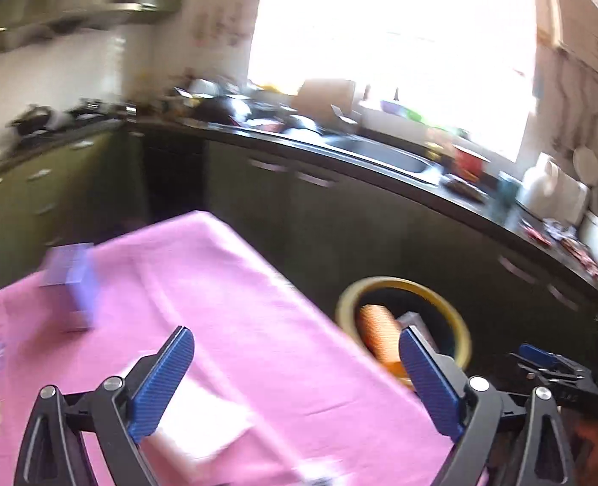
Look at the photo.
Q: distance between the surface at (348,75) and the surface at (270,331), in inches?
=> about 49.5 inches
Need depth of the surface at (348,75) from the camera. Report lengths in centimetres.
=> about 108.3 centimetres
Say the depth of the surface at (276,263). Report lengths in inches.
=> about 37.9 inches
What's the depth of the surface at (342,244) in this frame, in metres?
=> about 0.769 metres
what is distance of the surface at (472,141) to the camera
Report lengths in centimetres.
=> about 89.1 centimetres
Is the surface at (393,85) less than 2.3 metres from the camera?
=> yep
